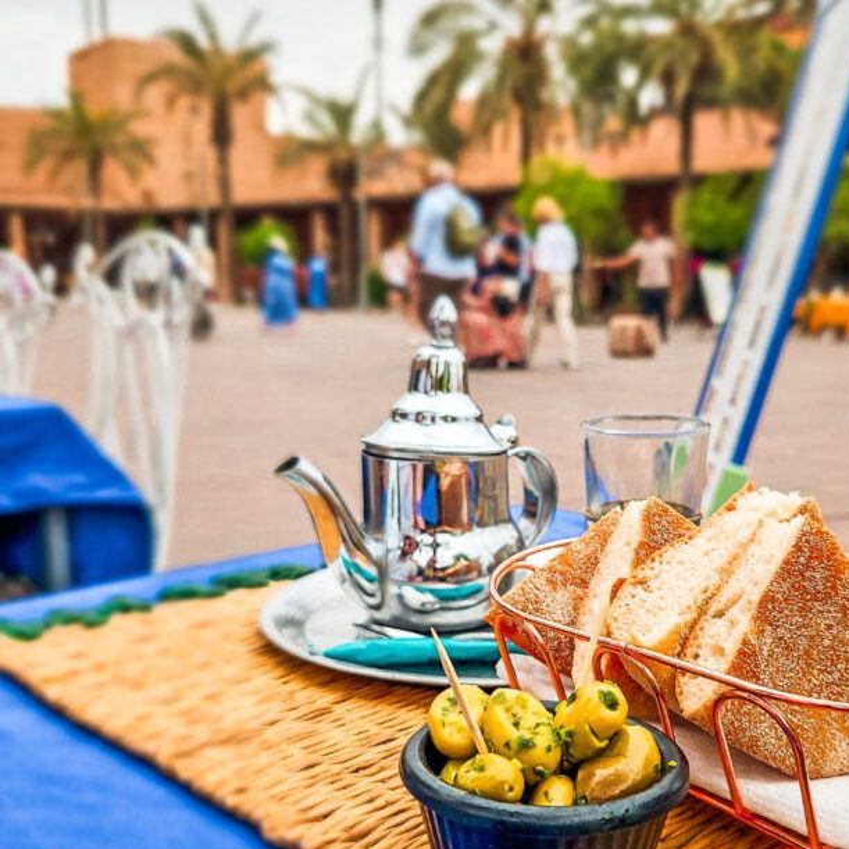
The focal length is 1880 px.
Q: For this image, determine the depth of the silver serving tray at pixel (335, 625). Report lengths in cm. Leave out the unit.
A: 92.2
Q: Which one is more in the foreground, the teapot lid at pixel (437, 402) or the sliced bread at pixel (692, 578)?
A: sliced bread
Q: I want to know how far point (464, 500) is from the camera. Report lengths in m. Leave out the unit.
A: 0.874
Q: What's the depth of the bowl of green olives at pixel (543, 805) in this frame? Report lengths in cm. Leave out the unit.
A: 62.1
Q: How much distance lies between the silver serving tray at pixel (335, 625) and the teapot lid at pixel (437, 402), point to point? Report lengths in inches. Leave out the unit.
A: 4.8
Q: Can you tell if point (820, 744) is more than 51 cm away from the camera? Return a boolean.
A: True
